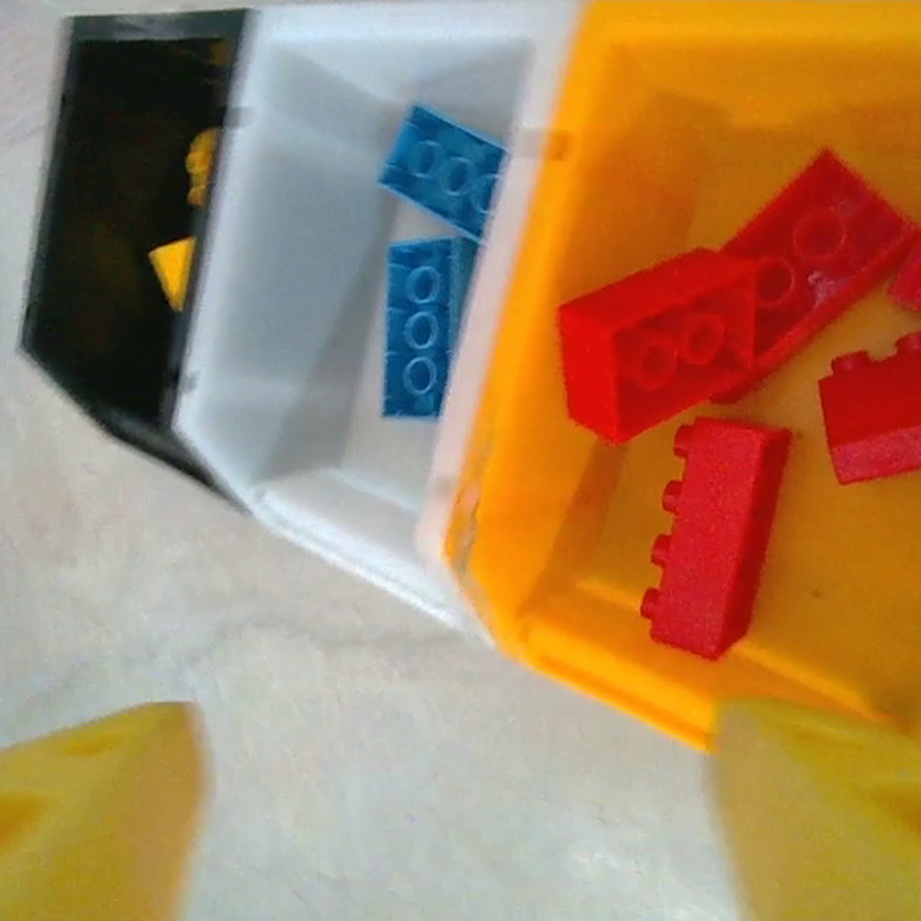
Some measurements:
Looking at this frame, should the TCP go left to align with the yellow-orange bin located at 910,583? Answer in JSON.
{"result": false}
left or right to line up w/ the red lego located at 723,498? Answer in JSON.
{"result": "right"}
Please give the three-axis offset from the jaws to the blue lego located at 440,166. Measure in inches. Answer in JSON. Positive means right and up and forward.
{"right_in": -0.1, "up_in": 1.6, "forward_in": 8.6}
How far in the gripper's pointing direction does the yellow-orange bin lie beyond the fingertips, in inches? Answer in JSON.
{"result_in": 4.0}
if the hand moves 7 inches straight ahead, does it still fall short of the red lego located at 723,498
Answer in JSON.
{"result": false}
